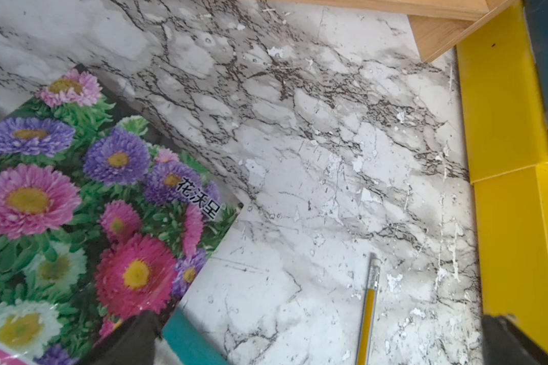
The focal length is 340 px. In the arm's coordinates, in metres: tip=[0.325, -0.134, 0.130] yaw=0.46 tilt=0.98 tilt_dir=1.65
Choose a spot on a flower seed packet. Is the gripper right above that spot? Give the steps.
Flower seed packet: pixel (61, 230)
Spot straight below the gripper: (215, 315)
Gap right in the picture ≈ -0.076 m
Gap up in the picture ≈ 0.034 m
Picture right, in the arm's axes = (cos(yaw), sin(yaw)) = (cos(0.46), sin(0.46)) = (0.896, 0.444)
Picture up, in the arm's axes = (-sin(yaw), cos(yaw)) = (-0.444, 0.896)
Move = gap right × picture right + gap up × picture up = -0.076 × (0.896, 0.444) + 0.034 × (-0.444, 0.896) = (-0.083, -0.003) m
Target = tip + move = (0.325, -0.134) + (-0.083, -0.003) = (0.242, -0.137) m
Distance to move = √((-0.083)² + (-0.003)²) = 0.083 m
Lined up (within 0.02 m)? 0.083 ≥ 0.02, so no
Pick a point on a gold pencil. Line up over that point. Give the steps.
Gold pencil: pixel (374, 260)
Spot straight below the gripper: (215, 315)
Gap right in the picture ≈ 0.107 m
Gap up in the picture ≈ 0.031 m
Picture right, in the arm's axes = (cos(yaw), sin(yaw)) = (cos(0.46), sin(0.46)) = (0.896, 0.444)
Picture up, in the arm's axes = (-sin(yaw), cos(yaw)) = (-0.444, 0.896)
Move = gap right × picture right + gap up × picture up = 0.107 × (0.896, 0.444) + 0.031 × (-0.444, 0.896) = (0.082, 0.075) m
Target = tip + move = (0.325, -0.134) + (0.082, 0.075) = (0.407, -0.059) m
Distance to move = √(0.082² + 0.075²) = 0.111 m
Lined up before moving (within 0.02 m)? 0.111 ≥ 0.02, so no
